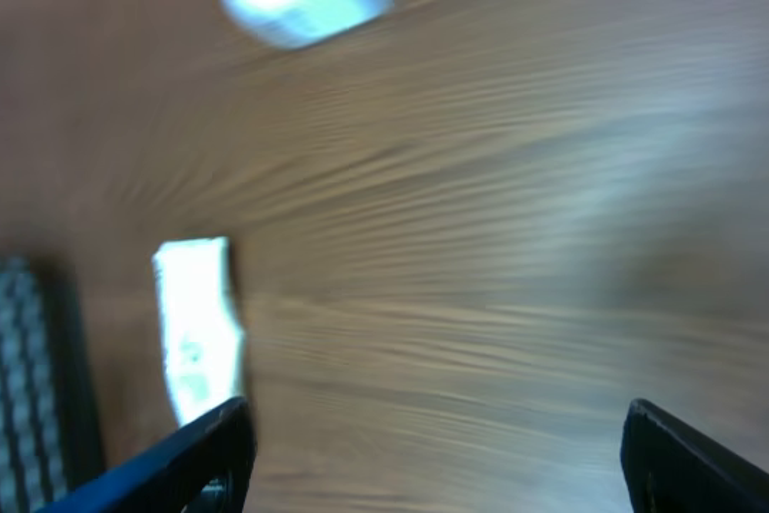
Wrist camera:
Query: left or right for the white Pantene tube located at (201, 328)
Result: left
Query: How far does the TCP still need to travel forward to reach the level of the white Pantene tube located at (201, 328) in inches? Just the number.
Result: 10.8
